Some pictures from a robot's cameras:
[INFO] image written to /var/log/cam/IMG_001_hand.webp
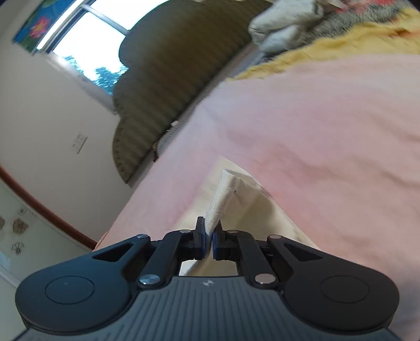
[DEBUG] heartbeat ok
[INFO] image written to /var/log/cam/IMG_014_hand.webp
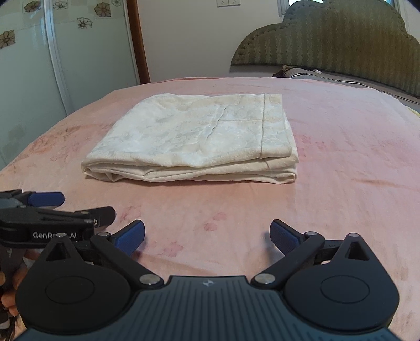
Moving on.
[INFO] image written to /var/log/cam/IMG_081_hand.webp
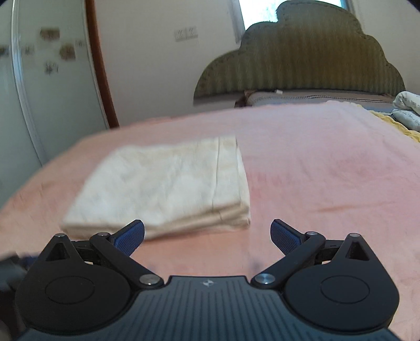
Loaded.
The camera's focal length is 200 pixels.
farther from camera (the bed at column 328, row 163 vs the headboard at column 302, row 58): headboard
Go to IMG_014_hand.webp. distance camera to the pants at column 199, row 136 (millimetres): 247
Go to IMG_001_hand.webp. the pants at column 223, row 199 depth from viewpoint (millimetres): 114
